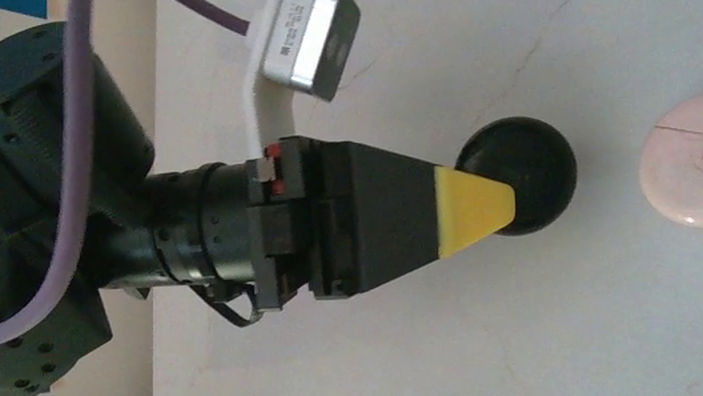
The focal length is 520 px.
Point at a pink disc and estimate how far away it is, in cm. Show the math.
Position in the image: (694, 160)
Edges: (695, 99), (695, 225)
Apparent size = 225 - 99 = 126 px
True size ≈ 4.6 cm
Depth = focal length × true size / apparent size = 520 × 4.6 / 126 = 19.0 cm
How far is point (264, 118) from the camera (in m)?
0.217
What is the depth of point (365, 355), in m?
0.370
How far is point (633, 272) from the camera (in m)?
0.223
